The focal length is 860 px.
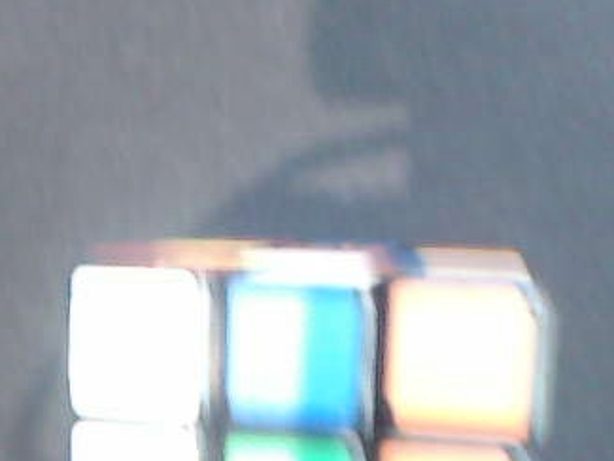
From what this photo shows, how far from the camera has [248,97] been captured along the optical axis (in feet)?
0.527

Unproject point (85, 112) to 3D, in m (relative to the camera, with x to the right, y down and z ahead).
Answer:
(-0.041, -0.022, 0.168)

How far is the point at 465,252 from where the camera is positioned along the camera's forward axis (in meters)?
0.153

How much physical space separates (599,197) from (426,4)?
0.045 metres

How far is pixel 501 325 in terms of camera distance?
0.097 m

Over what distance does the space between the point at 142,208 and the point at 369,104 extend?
47mm

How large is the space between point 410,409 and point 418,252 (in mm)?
59

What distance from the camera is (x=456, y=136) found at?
0.152 meters

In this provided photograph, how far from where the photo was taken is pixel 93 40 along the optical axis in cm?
16.7

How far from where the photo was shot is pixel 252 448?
103 millimetres

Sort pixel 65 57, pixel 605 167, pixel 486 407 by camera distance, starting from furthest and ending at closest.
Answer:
pixel 65 57 > pixel 605 167 > pixel 486 407

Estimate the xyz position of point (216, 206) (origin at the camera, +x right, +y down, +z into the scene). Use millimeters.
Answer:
(-17, -4, 163)

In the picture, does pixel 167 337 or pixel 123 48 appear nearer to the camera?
pixel 167 337

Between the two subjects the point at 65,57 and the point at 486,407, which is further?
the point at 65,57

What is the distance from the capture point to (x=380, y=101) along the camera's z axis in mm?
155

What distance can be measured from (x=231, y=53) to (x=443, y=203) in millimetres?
47

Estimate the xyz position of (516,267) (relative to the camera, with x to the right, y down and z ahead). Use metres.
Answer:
(0.037, 0.006, 0.151)

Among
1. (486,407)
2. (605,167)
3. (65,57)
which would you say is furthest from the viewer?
(65,57)

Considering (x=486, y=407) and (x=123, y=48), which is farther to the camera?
(x=123, y=48)

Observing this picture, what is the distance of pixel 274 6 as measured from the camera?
0.159 meters

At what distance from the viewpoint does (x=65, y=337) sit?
171 mm

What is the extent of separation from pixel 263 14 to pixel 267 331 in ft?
0.252

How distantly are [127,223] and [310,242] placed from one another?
0.035 m
